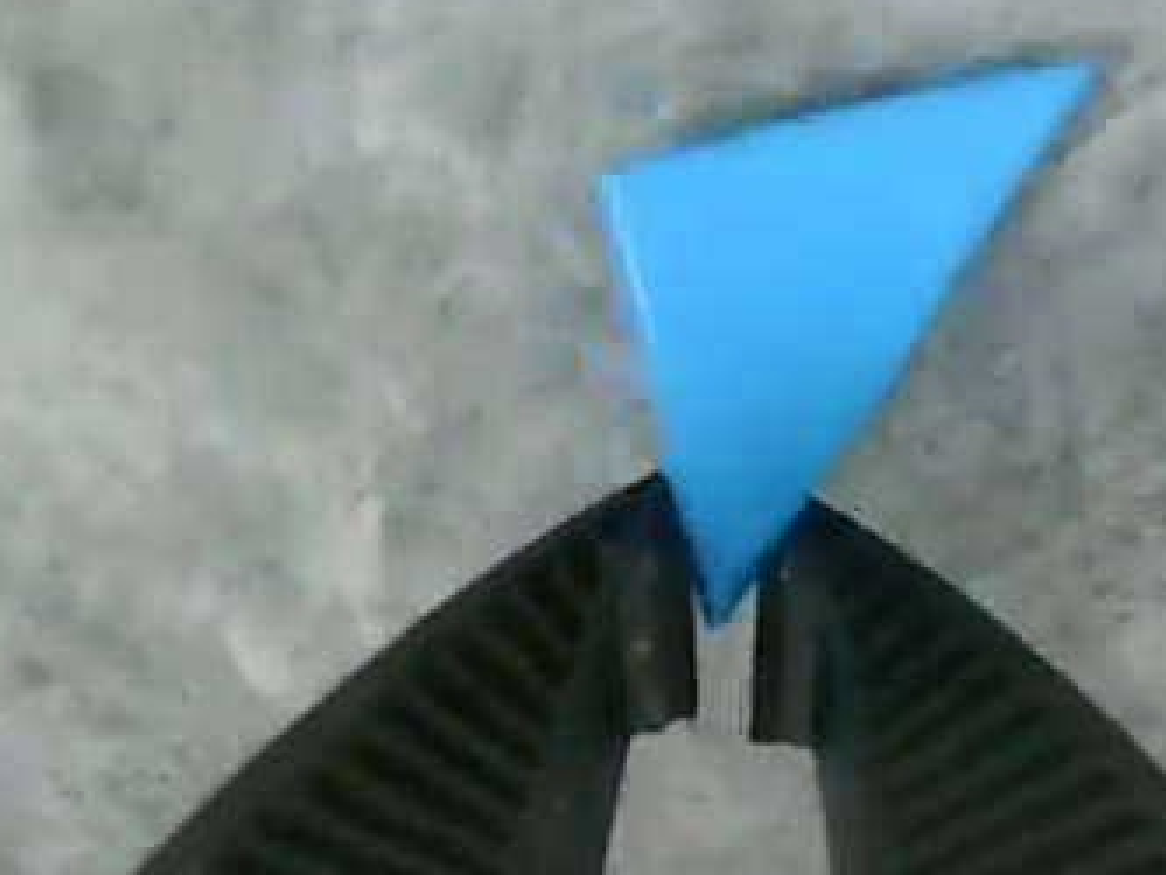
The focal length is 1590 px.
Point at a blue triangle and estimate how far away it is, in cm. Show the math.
Pixel: (807, 257)
Edge pixels: (639, 162), (911, 348)
Apparent span = √((911 - 639)² + (348 - 162)²) = 330 px
True span ≈ 2.3 cm
Distance from the camera = focal length · true span / apparent span = 1590 · 2.3 / 330 = 11.1 cm
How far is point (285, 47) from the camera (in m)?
0.111
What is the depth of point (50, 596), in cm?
13.0
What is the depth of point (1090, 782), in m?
0.095
